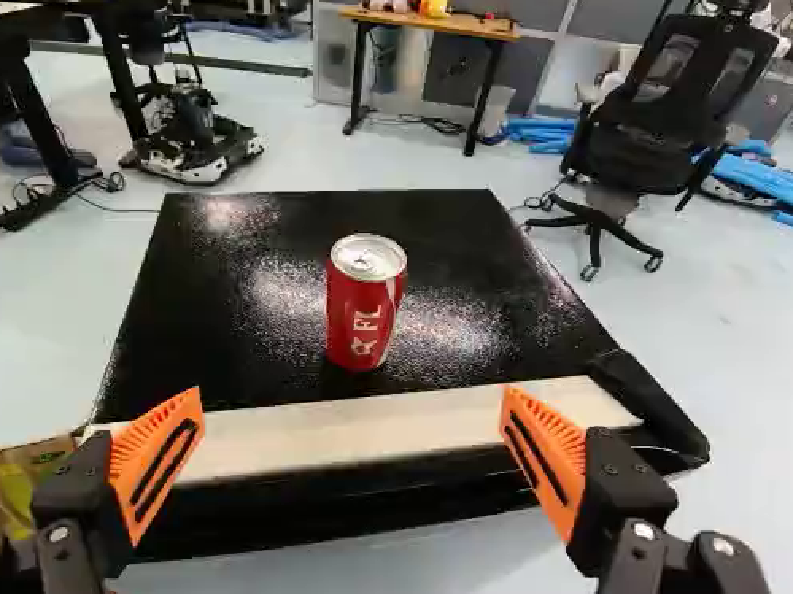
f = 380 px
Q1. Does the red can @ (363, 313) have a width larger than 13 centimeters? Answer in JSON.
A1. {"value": false}

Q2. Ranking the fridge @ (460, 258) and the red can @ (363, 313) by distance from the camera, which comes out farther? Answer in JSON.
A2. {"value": "fridge"}

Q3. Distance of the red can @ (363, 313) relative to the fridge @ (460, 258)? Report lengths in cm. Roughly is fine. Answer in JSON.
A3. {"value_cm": 22}

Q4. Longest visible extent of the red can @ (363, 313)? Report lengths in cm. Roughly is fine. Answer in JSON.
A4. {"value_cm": 12}

